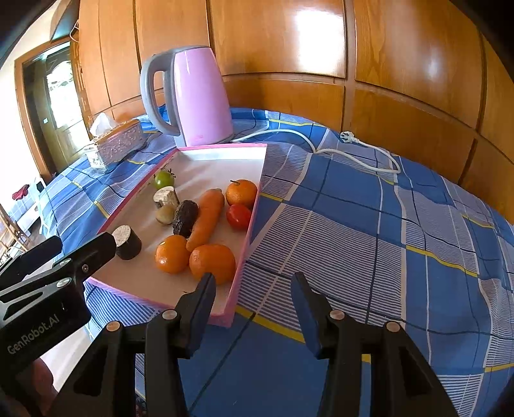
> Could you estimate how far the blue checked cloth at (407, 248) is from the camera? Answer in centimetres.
19.2
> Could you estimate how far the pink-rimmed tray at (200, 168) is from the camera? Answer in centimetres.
33.2
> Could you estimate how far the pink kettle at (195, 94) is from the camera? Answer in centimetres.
31.1
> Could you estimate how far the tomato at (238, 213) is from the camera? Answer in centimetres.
20.8
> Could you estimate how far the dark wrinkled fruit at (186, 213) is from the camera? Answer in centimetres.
19.4
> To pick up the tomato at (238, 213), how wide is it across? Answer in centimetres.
2.6
